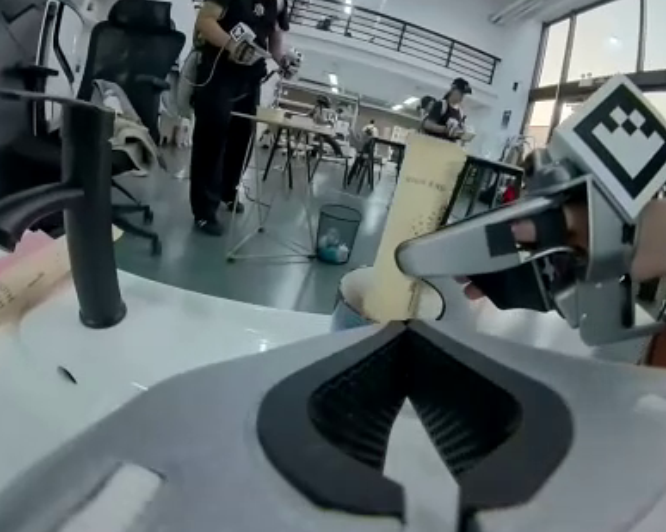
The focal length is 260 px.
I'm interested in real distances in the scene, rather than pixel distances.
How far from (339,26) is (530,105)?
451.8 centimetres

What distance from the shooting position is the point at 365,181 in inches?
143.93

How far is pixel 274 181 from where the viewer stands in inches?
103.76

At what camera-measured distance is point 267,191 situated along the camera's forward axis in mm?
2289

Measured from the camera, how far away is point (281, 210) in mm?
1966

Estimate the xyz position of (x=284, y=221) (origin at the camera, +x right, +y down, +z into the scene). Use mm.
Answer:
(-331, -293, 1801)

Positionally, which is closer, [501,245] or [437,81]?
[501,245]

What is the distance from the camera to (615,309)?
3.92 inches

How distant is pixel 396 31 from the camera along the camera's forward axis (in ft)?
13.118

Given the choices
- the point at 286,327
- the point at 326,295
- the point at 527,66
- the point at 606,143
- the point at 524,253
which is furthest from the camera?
the point at 527,66

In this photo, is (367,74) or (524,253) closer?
(524,253)

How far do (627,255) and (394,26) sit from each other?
643.6 centimetres

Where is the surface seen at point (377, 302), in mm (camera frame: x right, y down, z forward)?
(31, 27, 191)

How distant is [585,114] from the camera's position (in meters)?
0.076

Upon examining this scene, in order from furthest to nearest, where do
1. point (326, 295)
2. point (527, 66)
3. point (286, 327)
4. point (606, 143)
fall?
1. point (527, 66)
2. point (326, 295)
3. point (286, 327)
4. point (606, 143)

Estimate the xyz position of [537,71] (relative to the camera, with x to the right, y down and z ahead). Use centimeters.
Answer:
(400.3, -384.2, 315.1)

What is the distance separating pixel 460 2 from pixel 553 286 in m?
6.920

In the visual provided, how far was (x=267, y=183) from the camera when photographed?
100.55 inches

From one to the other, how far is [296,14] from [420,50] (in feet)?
9.415

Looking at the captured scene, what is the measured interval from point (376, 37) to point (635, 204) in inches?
243.38

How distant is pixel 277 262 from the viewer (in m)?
1.329

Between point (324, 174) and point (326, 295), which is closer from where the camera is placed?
point (326, 295)

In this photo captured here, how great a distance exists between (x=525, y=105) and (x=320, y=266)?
17.707 ft
